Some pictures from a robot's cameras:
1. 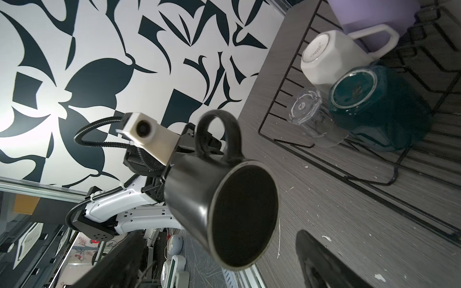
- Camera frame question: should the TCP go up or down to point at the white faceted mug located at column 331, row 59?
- Up.
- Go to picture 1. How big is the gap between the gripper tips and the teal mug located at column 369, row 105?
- About 200 mm.
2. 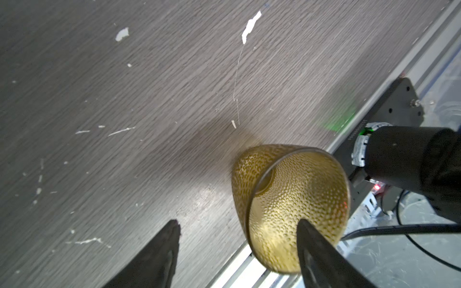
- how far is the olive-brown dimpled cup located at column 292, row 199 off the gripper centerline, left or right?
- 50 mm to the right.
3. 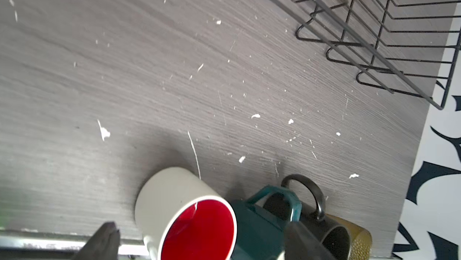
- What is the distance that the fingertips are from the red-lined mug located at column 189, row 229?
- About 210 mm.
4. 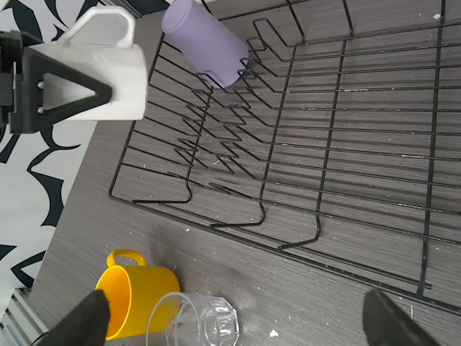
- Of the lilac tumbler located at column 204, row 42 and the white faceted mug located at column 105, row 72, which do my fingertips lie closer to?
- The white faceted mug.
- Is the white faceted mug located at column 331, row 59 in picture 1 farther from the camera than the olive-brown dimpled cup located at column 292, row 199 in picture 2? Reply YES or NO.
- YES.
